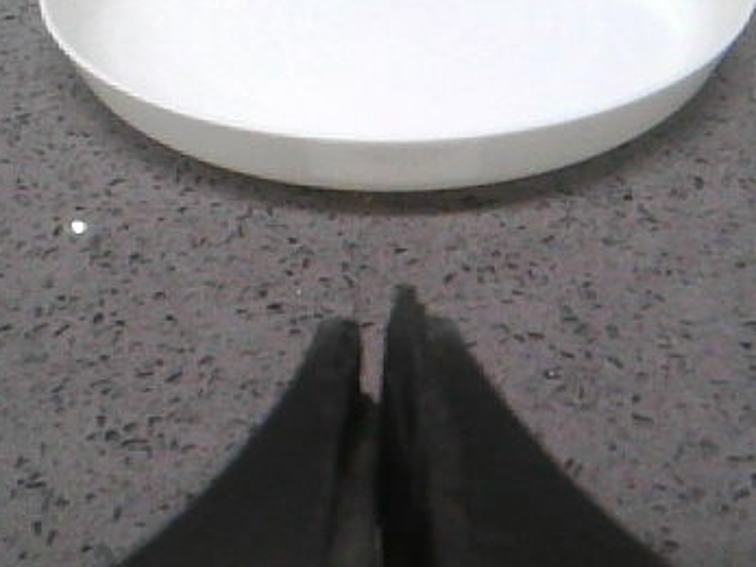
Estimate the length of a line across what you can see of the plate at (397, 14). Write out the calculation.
Real size: about 17.0 cm
Edge pixels: (44, 15), (748, 15)
Size in the image = 748 - 44 = 704 px
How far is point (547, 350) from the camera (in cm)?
19.0
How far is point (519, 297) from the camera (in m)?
0.202
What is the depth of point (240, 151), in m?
0.224
